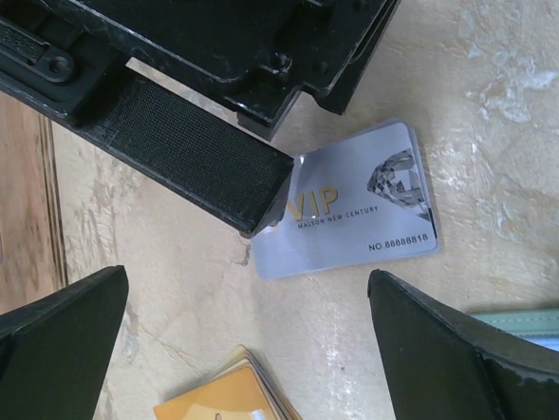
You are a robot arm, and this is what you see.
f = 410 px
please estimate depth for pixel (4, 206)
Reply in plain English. That's 30.3 cm.
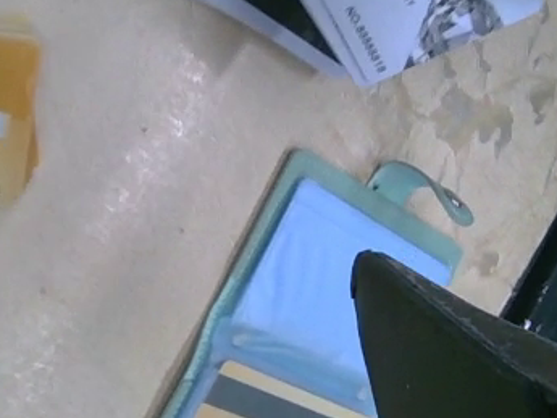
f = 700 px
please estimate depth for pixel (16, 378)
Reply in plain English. That's 24.4 cm.
